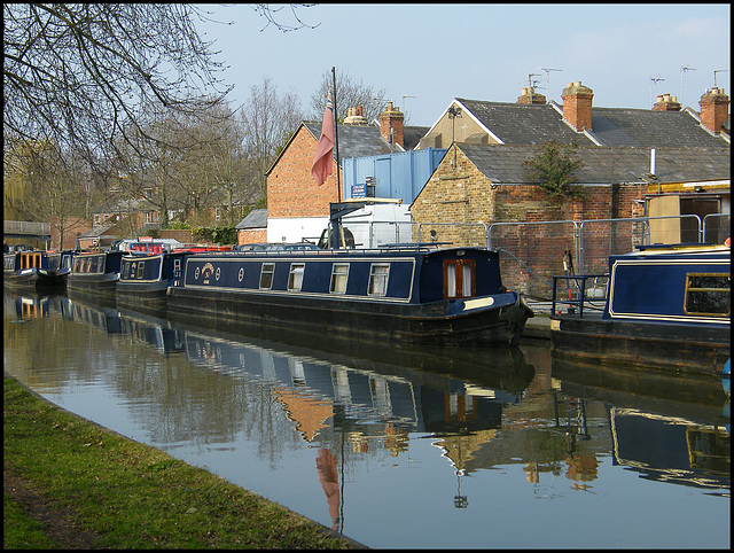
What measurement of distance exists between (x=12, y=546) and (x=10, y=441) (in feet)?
10.9

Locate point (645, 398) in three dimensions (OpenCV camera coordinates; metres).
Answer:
(4.27, 1.88, 12.23)

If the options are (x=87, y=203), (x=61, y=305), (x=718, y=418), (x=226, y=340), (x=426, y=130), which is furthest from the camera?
(x=87, y=203)

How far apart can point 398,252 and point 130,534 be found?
12.9 m

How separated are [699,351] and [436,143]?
2225 cm

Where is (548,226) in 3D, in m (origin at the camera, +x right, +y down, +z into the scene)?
(4.92, -1.35, 21.56)

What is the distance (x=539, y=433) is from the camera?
34.3ft

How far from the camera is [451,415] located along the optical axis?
11578mm

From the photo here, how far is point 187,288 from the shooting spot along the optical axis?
90.3 feet

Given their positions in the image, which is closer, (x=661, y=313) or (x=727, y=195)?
(x=661, y=313)

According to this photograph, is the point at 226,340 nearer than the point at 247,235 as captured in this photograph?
Yes

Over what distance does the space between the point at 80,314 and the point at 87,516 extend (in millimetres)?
23971

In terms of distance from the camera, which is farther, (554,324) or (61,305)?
(61,305)

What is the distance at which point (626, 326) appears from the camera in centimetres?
1424

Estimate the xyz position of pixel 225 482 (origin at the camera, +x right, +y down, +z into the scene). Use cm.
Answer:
(-123, 179, 692)

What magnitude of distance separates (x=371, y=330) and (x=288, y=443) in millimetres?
8904

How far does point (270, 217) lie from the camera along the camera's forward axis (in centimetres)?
3778

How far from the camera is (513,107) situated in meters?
32.8

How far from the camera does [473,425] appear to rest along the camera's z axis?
11.0 metres

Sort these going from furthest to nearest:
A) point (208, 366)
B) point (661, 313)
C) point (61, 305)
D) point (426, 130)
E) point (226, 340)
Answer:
point (426, 130) > point (61, 305) > point (226, 340) > point (208, 366) > point (661, 313)

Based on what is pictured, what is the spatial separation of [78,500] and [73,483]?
481mm

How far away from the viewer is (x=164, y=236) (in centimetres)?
5156

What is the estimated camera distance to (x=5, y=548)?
16.0 ft
